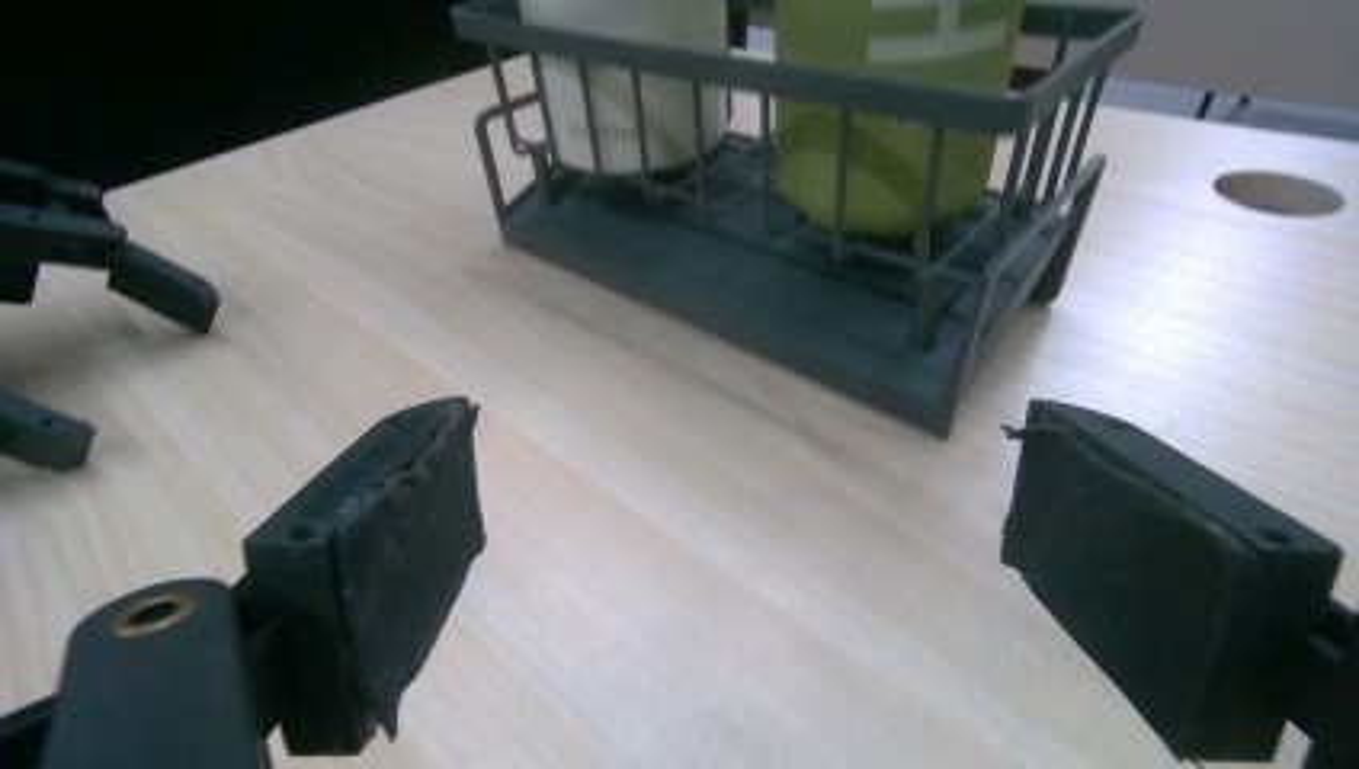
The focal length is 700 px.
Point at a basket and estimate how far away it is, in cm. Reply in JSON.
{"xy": [879, 312], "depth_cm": 23.9}
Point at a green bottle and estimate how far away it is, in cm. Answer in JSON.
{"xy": [940, 40], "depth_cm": 18.0}
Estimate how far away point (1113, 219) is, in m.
0.32
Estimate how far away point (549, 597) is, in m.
0.19
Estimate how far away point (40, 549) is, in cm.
21.3
